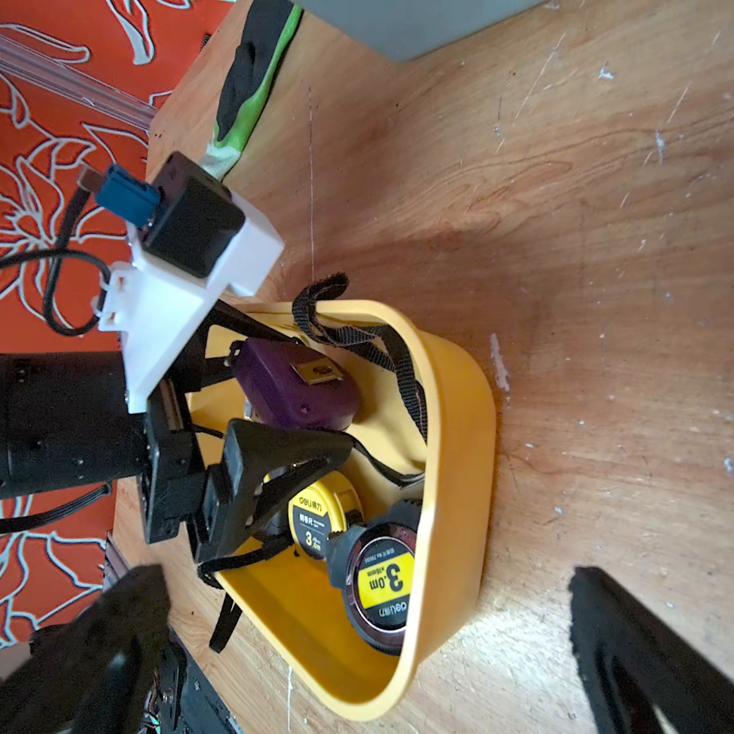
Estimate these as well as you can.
claw tip to the black tape measure at <371, 554> distance	10.7 centimeters
